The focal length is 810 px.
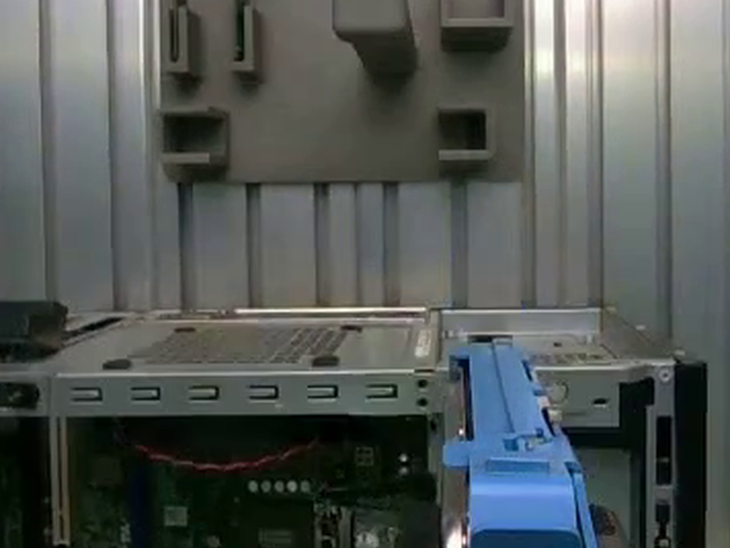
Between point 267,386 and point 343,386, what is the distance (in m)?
0.028

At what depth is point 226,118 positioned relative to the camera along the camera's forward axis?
1.523 ft

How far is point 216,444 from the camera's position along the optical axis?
12.98 inches

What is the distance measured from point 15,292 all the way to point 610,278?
0.349 metres

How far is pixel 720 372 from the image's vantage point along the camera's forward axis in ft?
1.504

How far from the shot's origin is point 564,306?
0.464 m

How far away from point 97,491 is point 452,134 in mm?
284

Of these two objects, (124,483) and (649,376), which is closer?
(649,376)

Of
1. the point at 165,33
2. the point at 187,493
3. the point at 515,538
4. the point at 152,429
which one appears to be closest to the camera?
the point at 515,538

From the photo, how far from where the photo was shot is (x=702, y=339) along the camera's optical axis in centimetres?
45.8

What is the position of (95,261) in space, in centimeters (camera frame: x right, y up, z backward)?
(-15.6, 0.8, -49.4)

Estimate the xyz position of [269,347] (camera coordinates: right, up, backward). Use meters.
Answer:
(-0.040, -0.031, -0.355)

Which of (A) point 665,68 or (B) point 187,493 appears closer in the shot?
(A) point 665,68

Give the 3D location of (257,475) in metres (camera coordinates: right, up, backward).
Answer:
(-0.059, -0.113, -0.473)

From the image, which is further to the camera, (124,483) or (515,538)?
(124,483)

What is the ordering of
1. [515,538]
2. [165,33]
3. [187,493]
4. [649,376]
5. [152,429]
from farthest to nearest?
[187,493] → [165,33] → [152,429] → [649,376] → [515,538]

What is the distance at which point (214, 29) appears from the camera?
46.3 cm

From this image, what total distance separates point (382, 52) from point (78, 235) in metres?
0.217

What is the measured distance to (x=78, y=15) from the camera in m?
0.482

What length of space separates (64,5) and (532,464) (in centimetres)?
43.9

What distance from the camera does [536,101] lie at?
1.497ft

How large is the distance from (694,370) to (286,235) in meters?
0.258

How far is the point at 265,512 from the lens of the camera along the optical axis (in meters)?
0.475
